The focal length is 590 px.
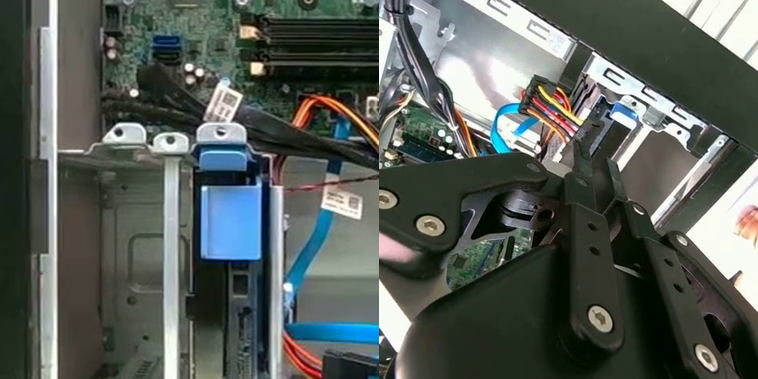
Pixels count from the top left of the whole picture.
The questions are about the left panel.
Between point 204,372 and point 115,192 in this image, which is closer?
point 204,372

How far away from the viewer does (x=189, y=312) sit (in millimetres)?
214

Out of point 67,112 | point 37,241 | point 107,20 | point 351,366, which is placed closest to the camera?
point 351,366

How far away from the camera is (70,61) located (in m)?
0.296

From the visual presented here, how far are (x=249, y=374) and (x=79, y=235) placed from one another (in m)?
0.137

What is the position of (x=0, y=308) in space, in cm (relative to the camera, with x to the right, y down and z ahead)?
(-6.1, 3.9, 19.8)

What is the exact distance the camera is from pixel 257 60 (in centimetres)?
33.1

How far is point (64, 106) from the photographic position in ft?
0.920

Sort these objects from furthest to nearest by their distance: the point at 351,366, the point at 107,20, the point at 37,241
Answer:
the point at 107,20 → the point at 37,241 → the point at 351,366

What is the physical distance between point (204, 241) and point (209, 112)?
93mm

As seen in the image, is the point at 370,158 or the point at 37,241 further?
the point at 370,158

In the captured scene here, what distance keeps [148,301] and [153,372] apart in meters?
0.055

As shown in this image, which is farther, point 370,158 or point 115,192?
point 115,192

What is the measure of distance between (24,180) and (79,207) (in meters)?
0.119

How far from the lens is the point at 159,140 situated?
209mm

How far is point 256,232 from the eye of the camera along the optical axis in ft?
0.680

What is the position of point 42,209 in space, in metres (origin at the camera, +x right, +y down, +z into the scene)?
(-0.049, 0.007, 0.203)

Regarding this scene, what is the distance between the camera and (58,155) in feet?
0.722

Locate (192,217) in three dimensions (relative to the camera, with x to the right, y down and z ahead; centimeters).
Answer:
(0.1, 1.0, 21.4)

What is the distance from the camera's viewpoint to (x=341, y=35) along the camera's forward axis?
334 mm

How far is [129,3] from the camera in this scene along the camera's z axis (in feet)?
1.156

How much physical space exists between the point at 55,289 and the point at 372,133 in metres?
0.174

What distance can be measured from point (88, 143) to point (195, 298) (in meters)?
0.139
